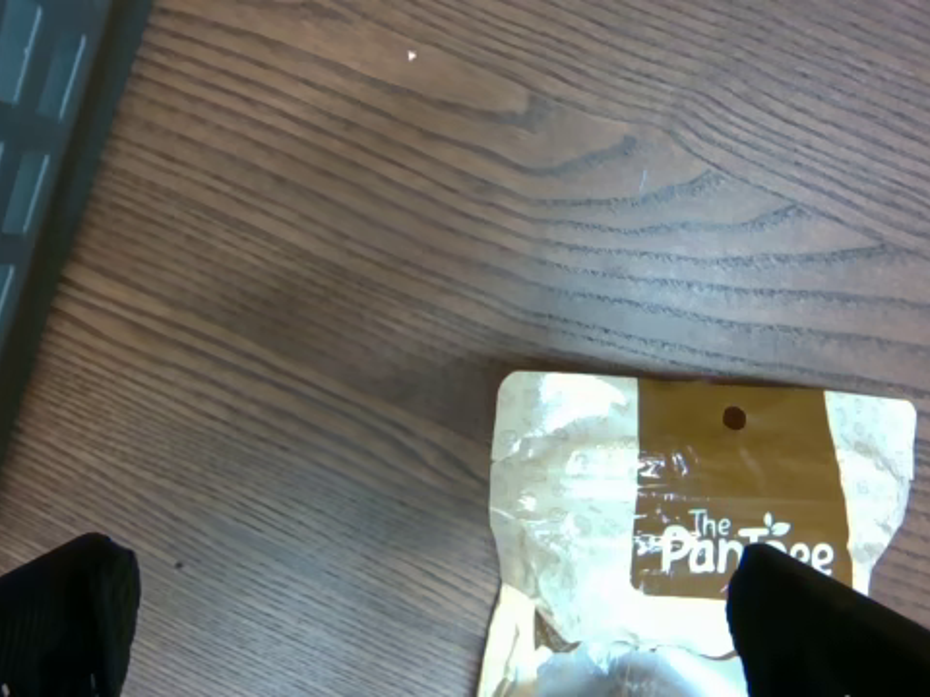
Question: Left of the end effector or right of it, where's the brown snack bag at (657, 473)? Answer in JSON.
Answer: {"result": "right"}

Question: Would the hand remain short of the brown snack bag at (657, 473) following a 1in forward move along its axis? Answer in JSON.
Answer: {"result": true}

